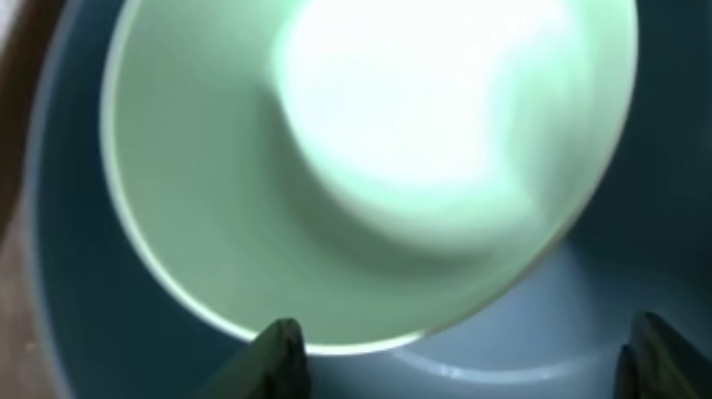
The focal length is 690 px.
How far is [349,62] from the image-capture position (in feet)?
0.57

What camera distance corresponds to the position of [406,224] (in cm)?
16.9

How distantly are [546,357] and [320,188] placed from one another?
68mm

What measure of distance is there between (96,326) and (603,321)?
11.6 cm

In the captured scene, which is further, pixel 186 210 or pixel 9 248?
pixel 9 248

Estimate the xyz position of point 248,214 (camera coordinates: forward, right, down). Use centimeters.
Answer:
(16.5, -2.4, 0.3)

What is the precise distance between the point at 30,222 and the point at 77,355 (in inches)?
1.27

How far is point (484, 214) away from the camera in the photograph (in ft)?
0.53

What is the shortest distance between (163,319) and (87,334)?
0.02 meters

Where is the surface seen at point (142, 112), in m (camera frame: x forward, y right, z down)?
(0.162, -0.048, -0.020)

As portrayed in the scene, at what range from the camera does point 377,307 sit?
0.474ft

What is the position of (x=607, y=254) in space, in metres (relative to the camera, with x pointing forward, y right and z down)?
(0.160, 0.060, 0.013)

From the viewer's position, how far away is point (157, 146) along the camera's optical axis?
16.2cm

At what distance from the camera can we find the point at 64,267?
6.61 inches

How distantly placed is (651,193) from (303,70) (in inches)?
3.62

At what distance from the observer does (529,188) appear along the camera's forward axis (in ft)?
0.51

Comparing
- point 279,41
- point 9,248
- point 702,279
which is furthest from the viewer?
point 9,248

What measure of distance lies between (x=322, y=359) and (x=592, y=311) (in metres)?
0.07

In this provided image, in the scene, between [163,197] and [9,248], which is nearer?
[163,197]

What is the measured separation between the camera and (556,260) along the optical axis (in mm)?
165

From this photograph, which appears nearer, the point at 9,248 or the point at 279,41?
the point at 279,41

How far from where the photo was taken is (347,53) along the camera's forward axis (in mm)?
175

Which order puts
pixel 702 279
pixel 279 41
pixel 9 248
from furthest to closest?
pixel 9 248 → pixel 279 41 → pixel 702 279
